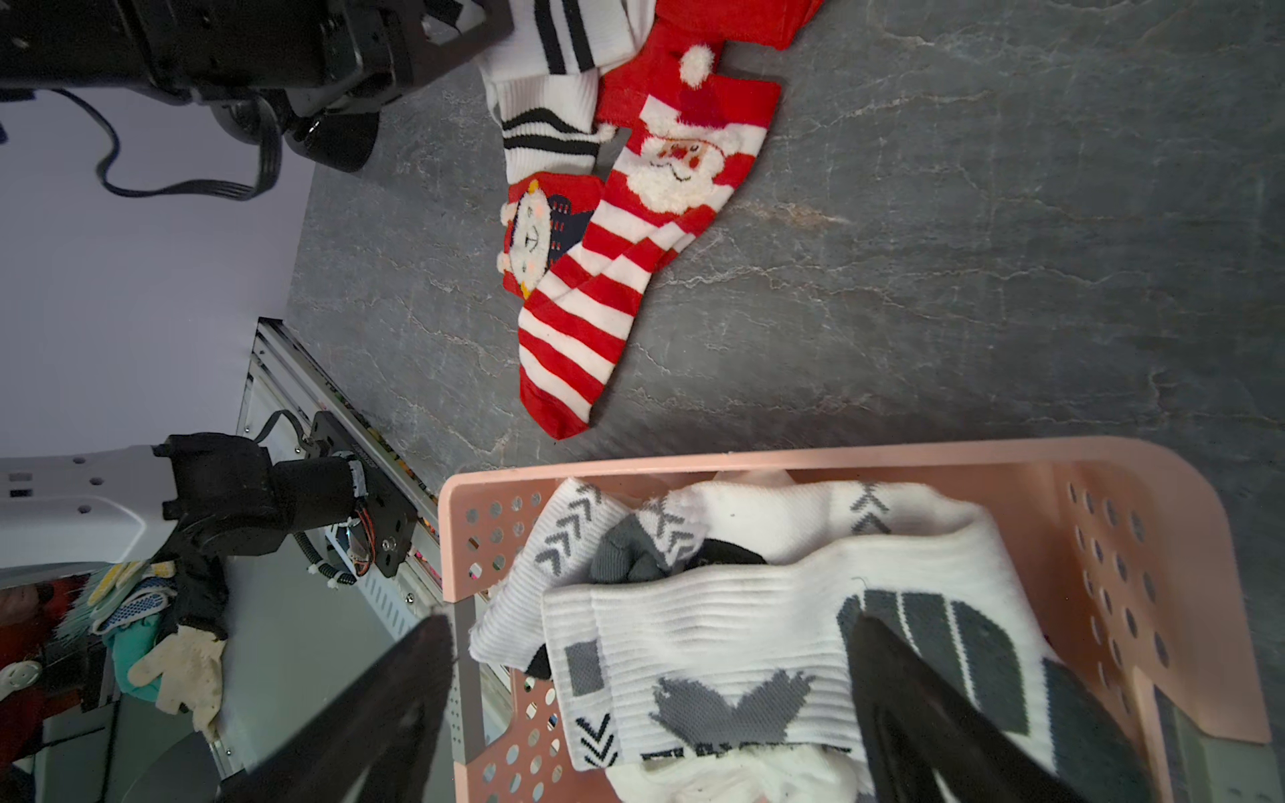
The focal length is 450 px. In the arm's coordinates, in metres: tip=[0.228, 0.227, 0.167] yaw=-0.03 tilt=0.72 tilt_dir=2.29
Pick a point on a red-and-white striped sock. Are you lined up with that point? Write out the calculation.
Red-and-white striped sock: pixel (693, 146)
Where the gripper would land if lowered vertically: (777, 533)
Error right in the image ≈ -0.057 m
Error up in the image ≈ 0.185 m
Image right, in the arm's axes = (cos(yaw), sin(yaw)) = (cos(-0.03), sin(-0.03)) = (1.000, -0.030)
Image up, in the arm's axes = (-sin(yaw), cos(yaw)) = (0.030, 1.000)
Move = error right * image right + error up * image up = -0.057 * (1.000, -0.030) + 0.185 * (0.030, 1.000) = (-0.051, 0.187) m
Goal = tip + move = (0.228, 0.227) + (-0.051, 0.187) = (0.177, 0.414) m
Distance to move = sqrt((-0.051)^2 + 0.187^2) = 0.194 m
Lined up (within 0.02 m)? 0.194 >= 0.02, so no
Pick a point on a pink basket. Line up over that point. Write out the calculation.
Pink basket: pixel (1113, 520)
Where the gripper would land if lowered vertically: (777, 533)
Error right in the image ≈ 0.100 m
Error up in the image ≈ 0.017 m
Image right, in the arm's axes = (cos(yaw), sin(yaw)) = (cos(-0.03), sin(-0.03)) = (1.000, -0.030)
Image up, in the arm's axes = (-sin(yaw), cos(yaw)) = (0.030, 1.000)
Move = error right * image right + error up * image up = 0.100 * (1.000, -0.030) + 0.017 * (0.030, 1.000) = (0.101, 0.014) m
Goal = tip + move = (0.228, 0.227) + (0.101, 0.014) = (0.329, 0.241) m
Distance to move = sqrt(0.101^2 + 0.014^2) = 0.102 m
Lined up before moving (within 0.02 m)? 0.102 >= 0.02, so no
